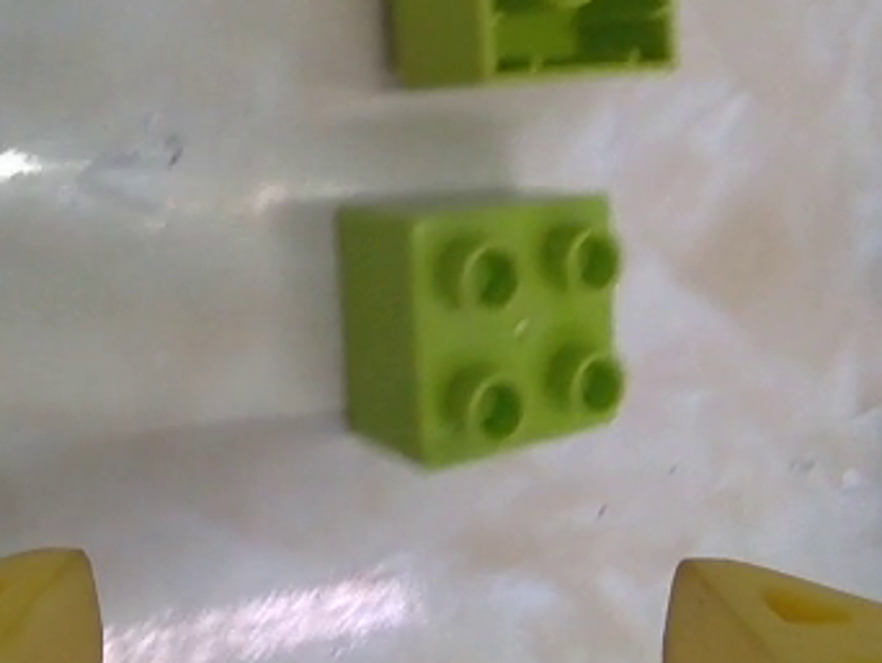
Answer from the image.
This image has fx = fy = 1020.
Operator: Checking: how far is the lime green brick located at (475,297) from my camera right now in centimeters? Digits only.
Robot: 12.3
Operator: Hey, how wide's the lime green brick located at (475,297) in centimeters? Digits only.
Robot: 3.6
